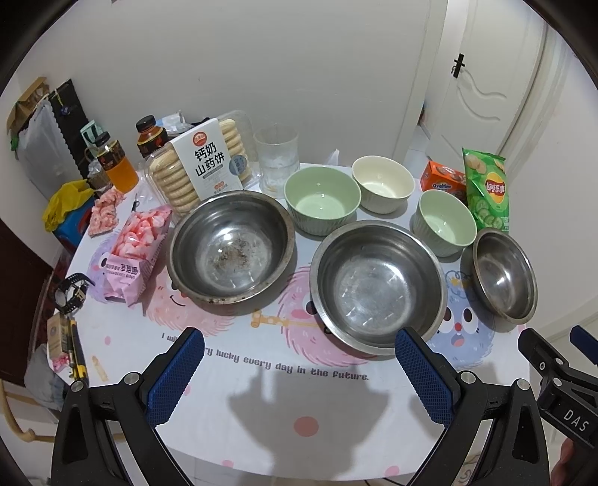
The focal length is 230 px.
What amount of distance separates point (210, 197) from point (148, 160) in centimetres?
12.2

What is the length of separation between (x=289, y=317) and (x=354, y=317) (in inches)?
3.51

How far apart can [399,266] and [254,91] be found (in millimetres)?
1021

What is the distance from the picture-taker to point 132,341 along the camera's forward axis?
283 mm

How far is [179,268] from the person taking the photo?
0.955ft

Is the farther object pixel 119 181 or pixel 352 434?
pixel 119 181

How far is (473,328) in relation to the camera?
0.972 ft

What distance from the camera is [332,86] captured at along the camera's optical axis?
0.783 m

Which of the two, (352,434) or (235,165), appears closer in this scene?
(352,434)

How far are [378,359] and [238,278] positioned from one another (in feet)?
0.755

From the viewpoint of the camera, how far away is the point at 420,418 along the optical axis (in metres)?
0.240

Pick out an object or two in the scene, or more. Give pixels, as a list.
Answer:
- black watch (73, 294)

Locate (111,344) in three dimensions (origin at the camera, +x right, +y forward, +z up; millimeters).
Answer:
(-321, 274, -139)

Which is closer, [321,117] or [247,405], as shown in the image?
[247,405]

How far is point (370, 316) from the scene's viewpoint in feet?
0.969

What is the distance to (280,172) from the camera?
14.16 inches

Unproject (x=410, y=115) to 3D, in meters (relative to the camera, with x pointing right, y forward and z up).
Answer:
(0.516, 0.825, 0.689)

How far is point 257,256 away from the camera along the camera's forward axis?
1.096 ft
